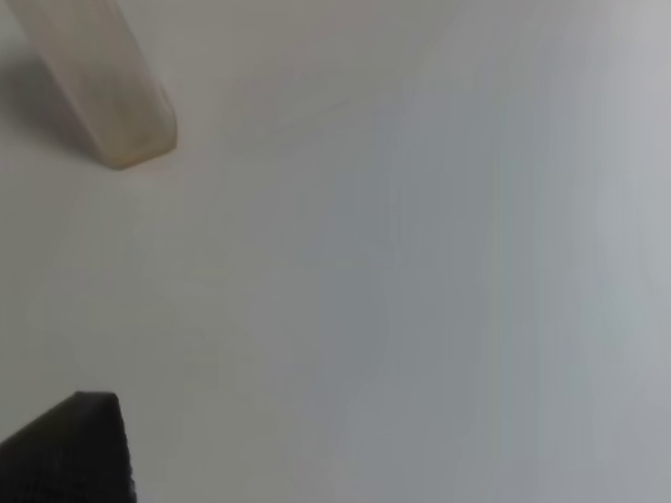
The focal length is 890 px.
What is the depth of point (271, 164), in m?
0.475
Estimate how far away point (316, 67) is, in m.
0.521
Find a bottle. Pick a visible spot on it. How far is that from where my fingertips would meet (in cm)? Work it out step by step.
Where the fingertips would meet: pixel (500, 479), depth ≈ 12.0 cm
Bottle: pixel (88, 49), depth ≈ 43.3 cm
Ahead = object depth - fingertip depth = 43.3 - 12.0 = 31.3 cm
Right of the fingertips ≈ -18.5 cm
Down from the fingertips ≈ -12.6 cm
Straight-line distance = sqrt(ahead^2 + right^2 + down^2) = sqrt(31.3^2 + (-18.5)^2 + (-12.6)^2) = 38.5 cm
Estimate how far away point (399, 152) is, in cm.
47.2
